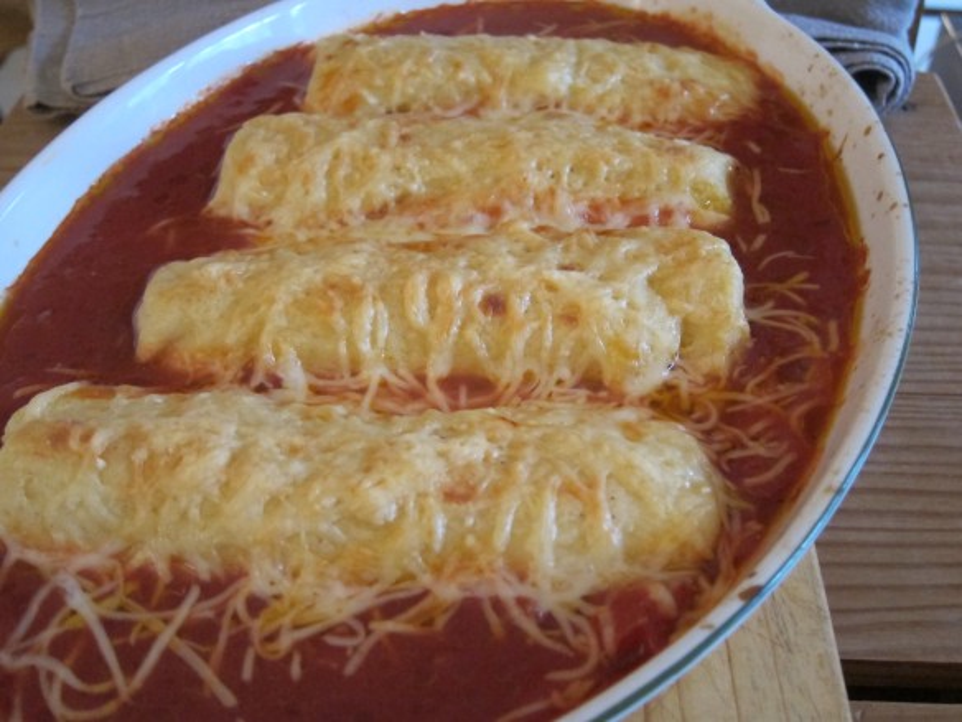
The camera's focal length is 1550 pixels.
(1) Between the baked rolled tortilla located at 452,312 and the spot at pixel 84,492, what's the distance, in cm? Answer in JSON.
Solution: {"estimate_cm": 9.4}
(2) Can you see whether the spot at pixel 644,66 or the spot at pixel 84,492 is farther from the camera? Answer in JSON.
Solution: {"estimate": "spot at pixel 644,66"}
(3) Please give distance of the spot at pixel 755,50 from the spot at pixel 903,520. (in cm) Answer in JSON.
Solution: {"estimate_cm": 16.4}
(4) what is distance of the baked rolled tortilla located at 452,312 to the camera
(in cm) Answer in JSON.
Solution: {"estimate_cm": 36.8}
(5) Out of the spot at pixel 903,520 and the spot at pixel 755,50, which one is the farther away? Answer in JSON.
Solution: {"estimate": "spot at pixel 755,50"}
